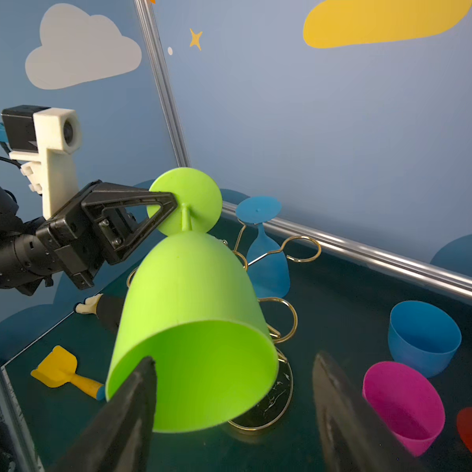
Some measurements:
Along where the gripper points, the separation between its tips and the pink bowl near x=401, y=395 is 15.2 cm.
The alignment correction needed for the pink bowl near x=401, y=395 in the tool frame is 23.4 cm to the right and 27.5 cm down.
